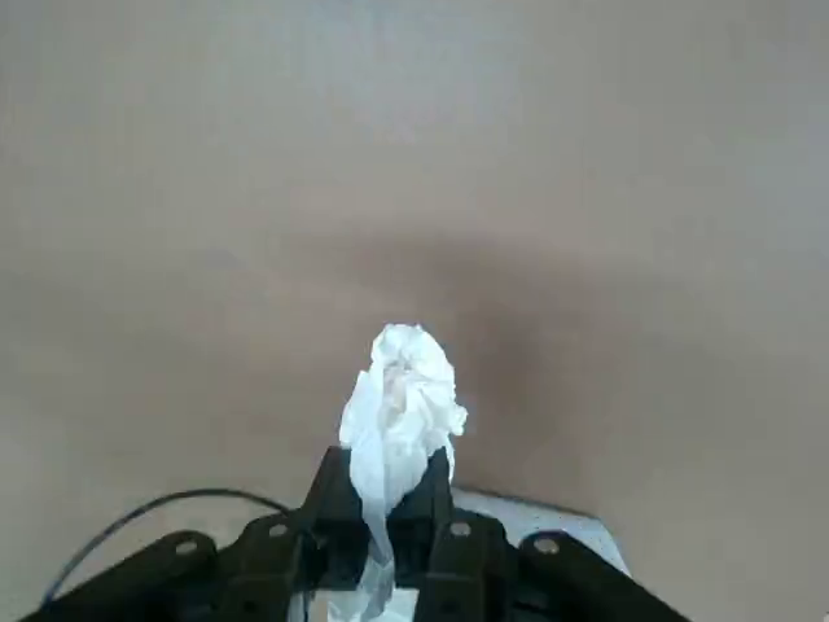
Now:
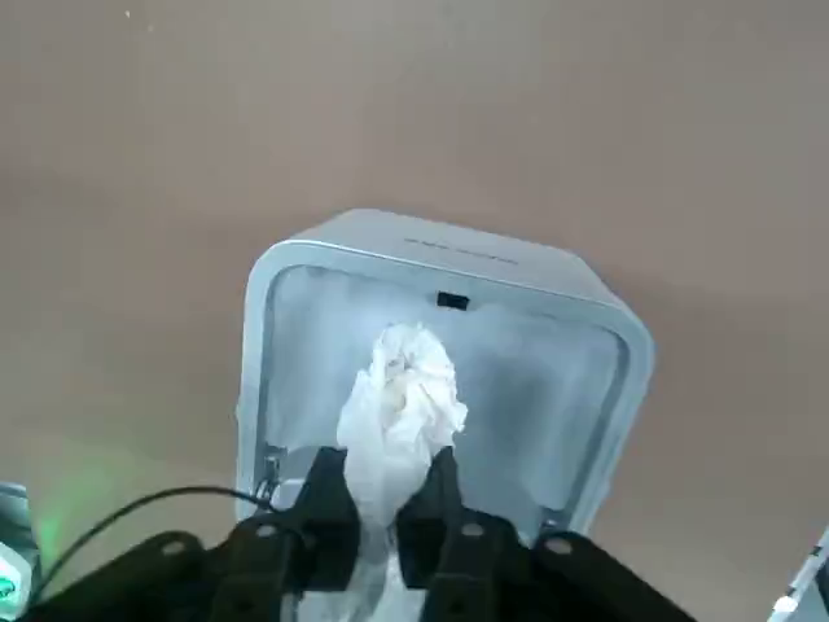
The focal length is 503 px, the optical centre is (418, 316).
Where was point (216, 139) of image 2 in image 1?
[334, 431]
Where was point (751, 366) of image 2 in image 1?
[716, 586]
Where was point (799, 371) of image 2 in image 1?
[749, 590]
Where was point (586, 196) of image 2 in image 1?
[604, 479]
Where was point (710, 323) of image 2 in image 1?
[687, 559]
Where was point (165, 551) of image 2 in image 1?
on the gripper
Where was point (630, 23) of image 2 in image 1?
[638, 382]
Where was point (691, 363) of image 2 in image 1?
[673, 584]
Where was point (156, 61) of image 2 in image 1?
[292, 379]
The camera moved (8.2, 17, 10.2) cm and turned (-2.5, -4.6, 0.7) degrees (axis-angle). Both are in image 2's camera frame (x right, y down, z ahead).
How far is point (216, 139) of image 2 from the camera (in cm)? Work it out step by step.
Match in image 1: (334, 431)
Lens distortion: small
Corrected for the turn = (334, 431) rotated by (2.5, 4.6, -0.7) degrees = (377, 408)
Shift in y = 408 - 139 = 269 px
Pixels from centre = 408 - 316 = 92 px
Depth = (focal length × move down - pixels from centre × move ahead) / shift = (503 × 17 - 92 × 10.2) / 269 = (8551 - 938.4) / 269 = 7612.6 / 269 = 28.3 cm
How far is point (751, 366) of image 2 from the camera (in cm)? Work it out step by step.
Match in image 1: (716, 586)
Lens distortion: small
Corrected for the turn = (716, 586) rotated by (2.5, 4.6, -0.7) degrees = (769, 568)
Shift in y = 568 - 366 = 202 px
Pixels from centre = 568 - 316 = 252 px
Depth = (focal length × move down - pixels from centre × move ahead) / shift = (503 × 17 - 252 × 10.2) / 202 = (8551 - 2570.4) / 202 = 5980.6 / 202 = 29.6 cm
